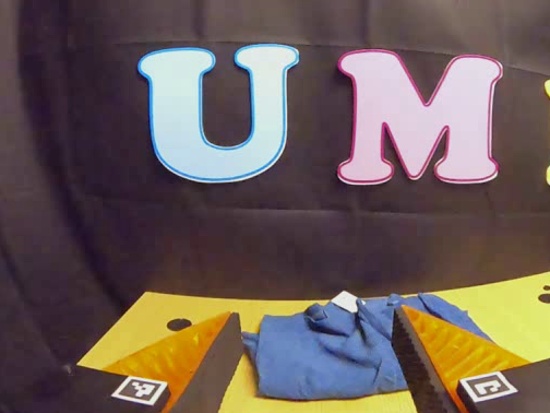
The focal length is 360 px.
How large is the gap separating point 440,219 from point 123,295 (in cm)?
73.3

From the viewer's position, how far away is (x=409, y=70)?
548 millimetres

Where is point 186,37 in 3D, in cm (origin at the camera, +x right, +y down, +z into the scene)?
(-17.2, -34.1, 55.4)

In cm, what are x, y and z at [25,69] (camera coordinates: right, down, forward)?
(-56.8, -31.2, 57.1)

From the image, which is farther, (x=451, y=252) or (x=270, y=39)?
(x=451, y=252)

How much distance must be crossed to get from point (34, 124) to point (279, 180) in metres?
0.564

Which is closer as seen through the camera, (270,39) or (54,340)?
(270,39)

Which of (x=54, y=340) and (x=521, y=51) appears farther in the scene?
(x=54, y=340)

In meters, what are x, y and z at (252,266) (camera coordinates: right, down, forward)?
(-0.047, 0.138, 0.700)

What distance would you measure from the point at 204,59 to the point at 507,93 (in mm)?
600

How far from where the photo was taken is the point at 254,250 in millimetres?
688

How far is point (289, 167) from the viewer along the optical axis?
626 millimetres

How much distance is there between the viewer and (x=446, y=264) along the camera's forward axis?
2.257 ft

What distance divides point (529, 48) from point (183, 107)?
0.726 m

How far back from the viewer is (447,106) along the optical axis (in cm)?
56.2

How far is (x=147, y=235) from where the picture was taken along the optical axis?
694mm

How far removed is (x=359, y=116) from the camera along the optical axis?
57.8cm

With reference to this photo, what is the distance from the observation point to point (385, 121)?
0.578m

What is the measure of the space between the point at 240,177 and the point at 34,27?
61.7 cm

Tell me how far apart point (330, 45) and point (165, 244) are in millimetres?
543

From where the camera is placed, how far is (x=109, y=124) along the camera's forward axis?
616mm
